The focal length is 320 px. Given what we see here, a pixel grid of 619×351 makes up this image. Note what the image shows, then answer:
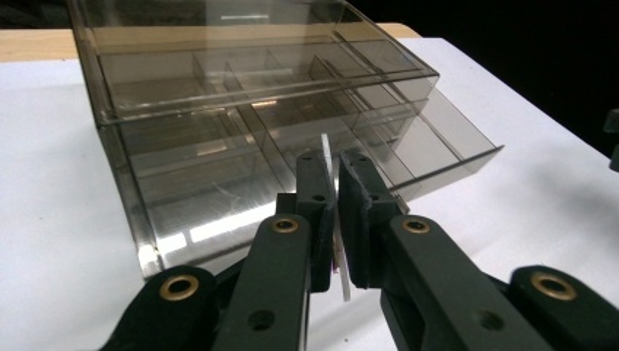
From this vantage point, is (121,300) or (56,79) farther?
(56,79)

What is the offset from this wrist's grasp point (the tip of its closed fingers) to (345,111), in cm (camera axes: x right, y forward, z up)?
(1.4, 10.2, 4.5)

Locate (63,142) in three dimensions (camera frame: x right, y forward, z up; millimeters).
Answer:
(-196, 251, 26)

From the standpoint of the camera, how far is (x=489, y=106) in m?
0.467

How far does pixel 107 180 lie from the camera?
238 mm

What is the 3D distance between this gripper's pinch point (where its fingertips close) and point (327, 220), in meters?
0.030

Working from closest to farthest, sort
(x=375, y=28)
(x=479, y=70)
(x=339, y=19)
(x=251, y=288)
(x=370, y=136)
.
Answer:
1. (x=251, y=288)
2. (x=370, y=136)
3. (x=375, y=28)
4. (x=339, y=19)
5. (x=479, y=70)

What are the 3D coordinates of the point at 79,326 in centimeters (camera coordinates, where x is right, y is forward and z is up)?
(-12.8, 17.5, -8.4)

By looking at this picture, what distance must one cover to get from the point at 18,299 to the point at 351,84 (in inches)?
9.13

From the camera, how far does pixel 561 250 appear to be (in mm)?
305

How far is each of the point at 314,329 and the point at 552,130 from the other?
1.546ft

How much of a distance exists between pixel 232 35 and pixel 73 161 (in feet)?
0.523

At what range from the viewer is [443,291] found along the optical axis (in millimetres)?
55

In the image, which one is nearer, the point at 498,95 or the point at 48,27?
the point at 498,95

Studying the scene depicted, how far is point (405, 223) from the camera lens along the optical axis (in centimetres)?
7.5

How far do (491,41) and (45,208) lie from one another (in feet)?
4.000

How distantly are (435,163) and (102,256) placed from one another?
23.8cm

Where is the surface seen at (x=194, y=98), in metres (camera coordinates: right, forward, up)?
(-0.060, 0.165, 0.040)

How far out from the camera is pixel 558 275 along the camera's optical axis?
0.060 metres

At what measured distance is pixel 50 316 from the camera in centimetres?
17.5

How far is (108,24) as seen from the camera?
0.704ft

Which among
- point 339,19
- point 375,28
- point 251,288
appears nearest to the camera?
point 251,288

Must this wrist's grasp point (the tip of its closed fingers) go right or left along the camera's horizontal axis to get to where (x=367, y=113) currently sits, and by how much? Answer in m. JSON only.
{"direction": "right", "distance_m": 0.031}

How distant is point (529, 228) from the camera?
1.029 ft

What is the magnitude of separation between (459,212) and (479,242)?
1.26 inches

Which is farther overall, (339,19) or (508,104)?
(508,104)

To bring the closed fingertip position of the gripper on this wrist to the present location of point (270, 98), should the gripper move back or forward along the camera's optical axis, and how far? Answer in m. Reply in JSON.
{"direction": "forward", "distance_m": 0.065}
